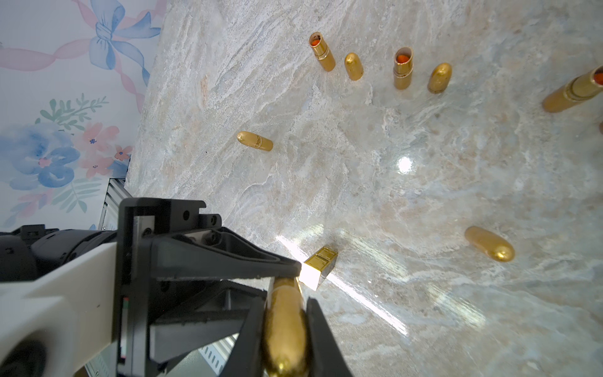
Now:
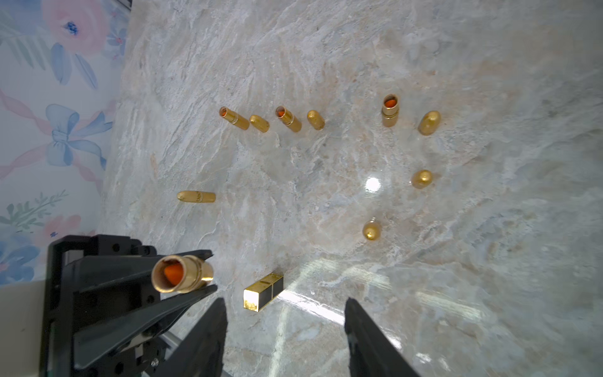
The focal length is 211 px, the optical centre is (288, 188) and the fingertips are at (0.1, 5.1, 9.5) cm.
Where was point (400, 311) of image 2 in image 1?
[477, 334]
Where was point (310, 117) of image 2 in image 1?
[439, 73]
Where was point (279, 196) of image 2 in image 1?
[354, 165]
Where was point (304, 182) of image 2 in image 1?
[393, 156]
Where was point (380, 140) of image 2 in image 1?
[528, 128]
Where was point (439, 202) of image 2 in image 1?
[591, 232]
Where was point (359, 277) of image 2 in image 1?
[435, 283]
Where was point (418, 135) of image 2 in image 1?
[596, 134]
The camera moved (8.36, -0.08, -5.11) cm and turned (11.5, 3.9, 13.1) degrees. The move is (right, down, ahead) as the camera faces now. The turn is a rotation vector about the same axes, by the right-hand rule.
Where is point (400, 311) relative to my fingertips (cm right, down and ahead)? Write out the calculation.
In image 1: (477, 334)
Lens distortion: small
Corrected for the turn = (477, 334) rotated by (-11.5, -3.9, -13.1) degrees = (513, 341)
Shift in x = 513 - 400 = 113 px
Pixels from centre = 513 - 288 = 225 px
Depth = (focal length · move right - pixels from centre · move ahead) / shift = (211 · 8.36 - 225 · (-5.11)) / 113 = (1763.96 - (-1149.75)) / 113 = 2913.71 / 113 = 25.8 cm
Right of the camera ≈ 13.8 cm
Down from the camera ≈ 14.0 cm
From the fingertips = (right, down, depth) - fingertips = (13.8, 14.0, 25.8) - (0.1, 5.1, 9.5) = (13.7, 8.9, 16.3) cm
Between the fingers? no
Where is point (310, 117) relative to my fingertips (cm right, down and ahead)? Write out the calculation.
In image 1: (439, 73)
Lens distortion: small
Corrected for the turn = (439, 73) rotated by (-11.5, -3.9, -13.1) degrees = (385, 101)
Shift in x = 385 - 310 = 75 px
Pixels from centre = 385 - 288 = 97 px
Depth = (focal length · move right - pixels from centre · move ahead) / shift = (211 · 8.36 - 97 · (-5.11)) / 75 = (1763.96 - (-495.67)) / 75 = 2259.63 / 75 = 30.1 cm
Right of the camera ≈ 3.2 cm
Down from the camera ≈ -9.4 cm
From the fingertips = (right, down, depth) - fingertips = (3.2, -9.4, 30.1) - (0.1, 5.1, 9.5) = (3.1, -14.5, 20.6) cm
Between the fingers? no
